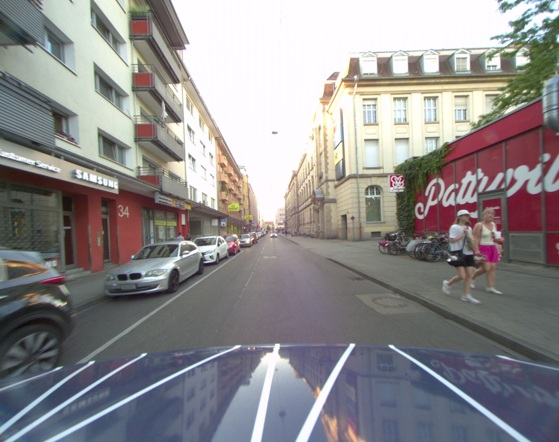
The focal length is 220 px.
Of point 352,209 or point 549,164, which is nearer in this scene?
point 549,164

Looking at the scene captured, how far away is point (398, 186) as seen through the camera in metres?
13.0

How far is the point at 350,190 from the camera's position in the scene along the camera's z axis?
964 inches

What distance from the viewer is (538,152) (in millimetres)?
6862

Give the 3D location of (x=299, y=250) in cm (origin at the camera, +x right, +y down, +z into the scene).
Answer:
(164, 244, 1805)

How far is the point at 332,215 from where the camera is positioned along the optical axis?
2989cm

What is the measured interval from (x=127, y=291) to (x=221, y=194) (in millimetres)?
29464

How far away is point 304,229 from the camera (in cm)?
5403

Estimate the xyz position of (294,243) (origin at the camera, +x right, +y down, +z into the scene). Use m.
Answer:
(1.95, 2.96, 28.64)

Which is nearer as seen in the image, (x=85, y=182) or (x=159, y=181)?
(x=85, y=182)

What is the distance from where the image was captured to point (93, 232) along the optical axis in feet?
30.1

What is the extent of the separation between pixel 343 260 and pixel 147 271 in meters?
8.80

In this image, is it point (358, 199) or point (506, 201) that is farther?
point (358, 199)

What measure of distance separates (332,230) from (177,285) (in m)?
25.5

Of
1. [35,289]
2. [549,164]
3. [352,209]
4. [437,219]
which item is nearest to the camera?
[35,289]

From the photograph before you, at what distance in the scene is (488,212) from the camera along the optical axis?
8.41 meters

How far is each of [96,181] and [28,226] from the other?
81.7 feet

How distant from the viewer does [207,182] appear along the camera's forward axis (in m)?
26.8

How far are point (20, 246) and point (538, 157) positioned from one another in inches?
1522

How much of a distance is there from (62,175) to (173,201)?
7.53 meters

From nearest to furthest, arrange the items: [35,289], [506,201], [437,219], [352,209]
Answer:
[35,289]
[506,201]
[437,219]
[352,209]

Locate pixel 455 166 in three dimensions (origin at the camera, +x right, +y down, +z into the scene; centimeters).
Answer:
(764, -232, 983)

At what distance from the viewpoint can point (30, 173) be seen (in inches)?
227
